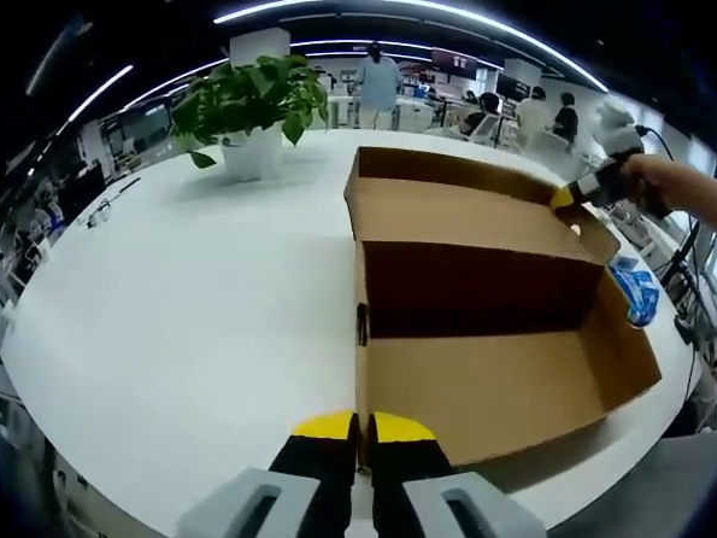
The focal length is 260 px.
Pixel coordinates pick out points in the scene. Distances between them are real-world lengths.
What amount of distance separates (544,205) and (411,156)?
219 mm

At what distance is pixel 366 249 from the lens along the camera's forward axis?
7.23 inches

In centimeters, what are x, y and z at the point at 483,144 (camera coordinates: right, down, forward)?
(133.6, -139.6, 228.6)

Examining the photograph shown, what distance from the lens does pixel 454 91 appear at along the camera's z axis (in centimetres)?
247.9

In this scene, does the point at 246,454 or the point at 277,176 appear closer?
the point at 246,454

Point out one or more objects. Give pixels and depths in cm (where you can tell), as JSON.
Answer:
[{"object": "brown cardboard shoe box", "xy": [486, 391], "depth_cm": 17.4}, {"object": "soft blue-and-white packet", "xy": [633, 288]}, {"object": "lid", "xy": [450, 204], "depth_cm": 24.9}, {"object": "round white table", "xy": [184, 306], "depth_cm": 25.3}, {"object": "potted green plant", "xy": [251, 107], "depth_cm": 37.4}]

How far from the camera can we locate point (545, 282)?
201mm

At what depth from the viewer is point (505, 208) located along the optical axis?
26.2cm

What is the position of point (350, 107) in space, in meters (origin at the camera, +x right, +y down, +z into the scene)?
(-0.113, -1.966, 2.640)

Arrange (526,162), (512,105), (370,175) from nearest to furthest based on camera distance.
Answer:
1. (370,175)
2. (526,162)
3. (512,105)

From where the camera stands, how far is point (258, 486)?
4.7cm

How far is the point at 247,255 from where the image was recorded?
32.2cm

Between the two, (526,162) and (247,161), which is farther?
(526,162)

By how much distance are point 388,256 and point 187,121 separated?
17.75 inches

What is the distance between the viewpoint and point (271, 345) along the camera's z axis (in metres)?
0.223

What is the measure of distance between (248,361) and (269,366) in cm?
2.2

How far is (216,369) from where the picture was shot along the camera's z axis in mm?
199

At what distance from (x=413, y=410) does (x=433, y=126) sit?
3.213 m
